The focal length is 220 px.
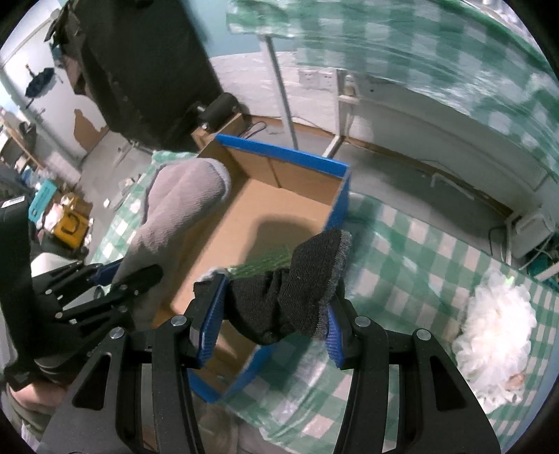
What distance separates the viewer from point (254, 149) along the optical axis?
0.995ft

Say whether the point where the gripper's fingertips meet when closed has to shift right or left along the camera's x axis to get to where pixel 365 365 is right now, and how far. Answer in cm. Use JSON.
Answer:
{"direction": "right", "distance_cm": 2.8}

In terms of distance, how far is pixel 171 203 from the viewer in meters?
0.170

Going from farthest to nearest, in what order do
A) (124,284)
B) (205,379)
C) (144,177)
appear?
(144,177) > (205,379) > (124,284)

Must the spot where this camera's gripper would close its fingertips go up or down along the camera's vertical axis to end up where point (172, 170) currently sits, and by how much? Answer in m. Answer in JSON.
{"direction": "up", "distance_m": 0.096}

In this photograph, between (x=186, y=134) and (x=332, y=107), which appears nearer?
(x=332, y=107)

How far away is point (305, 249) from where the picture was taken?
0.338ft

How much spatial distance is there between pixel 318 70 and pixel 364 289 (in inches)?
30.38

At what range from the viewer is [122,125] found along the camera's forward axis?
0.813 m

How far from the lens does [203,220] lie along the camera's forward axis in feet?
1.247

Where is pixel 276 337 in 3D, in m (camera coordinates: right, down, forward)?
(0.003, 0.058, 0.101)

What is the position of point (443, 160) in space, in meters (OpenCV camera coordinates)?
(0.678, -0.257, 0.617)

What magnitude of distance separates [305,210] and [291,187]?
0.045 metres

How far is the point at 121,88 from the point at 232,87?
1.891 ft

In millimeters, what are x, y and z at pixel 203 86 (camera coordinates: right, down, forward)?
(-346, -721, 903)

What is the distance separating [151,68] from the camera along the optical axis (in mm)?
628

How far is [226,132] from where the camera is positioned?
1.003m

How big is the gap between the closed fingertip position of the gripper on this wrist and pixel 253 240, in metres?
0.223

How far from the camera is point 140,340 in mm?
65

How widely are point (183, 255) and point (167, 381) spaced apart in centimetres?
34.3

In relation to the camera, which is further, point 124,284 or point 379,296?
point 379,296

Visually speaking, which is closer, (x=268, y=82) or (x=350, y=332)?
(x=350, y=332)

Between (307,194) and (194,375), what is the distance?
30.6 centimetres

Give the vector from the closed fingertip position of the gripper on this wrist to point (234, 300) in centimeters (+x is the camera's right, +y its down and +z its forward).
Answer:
(-1.9, 0.2, -2.4)

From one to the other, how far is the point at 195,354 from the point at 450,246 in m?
0.363

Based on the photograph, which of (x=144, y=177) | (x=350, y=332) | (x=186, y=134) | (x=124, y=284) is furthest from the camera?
(x=186, y=134)

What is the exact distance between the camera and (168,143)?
3.062ft
